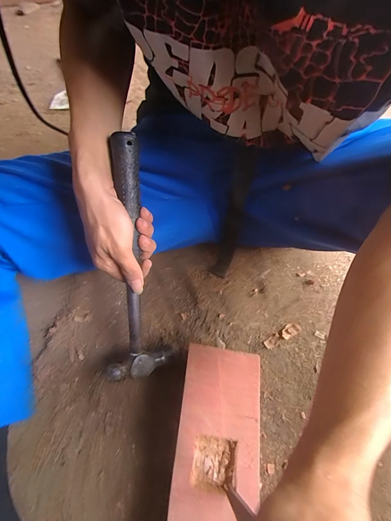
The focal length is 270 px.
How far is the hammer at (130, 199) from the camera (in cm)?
34.0
